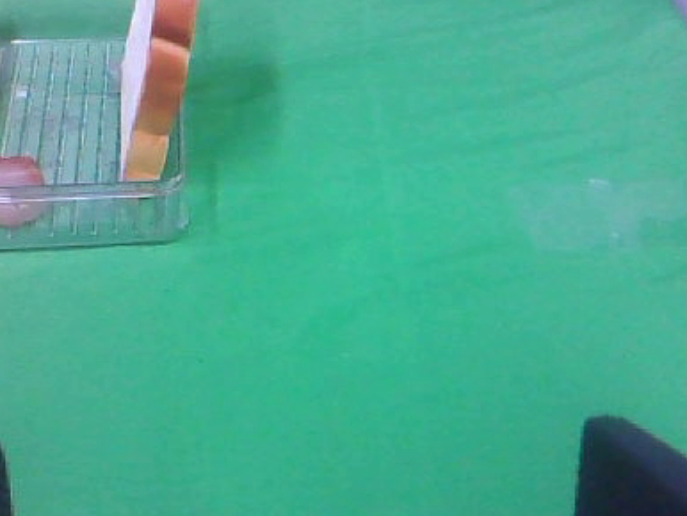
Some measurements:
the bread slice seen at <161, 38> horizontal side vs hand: left
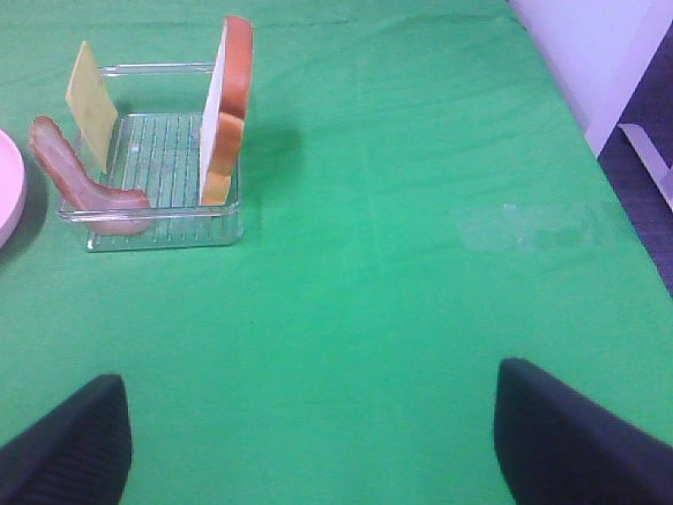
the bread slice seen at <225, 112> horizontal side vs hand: left
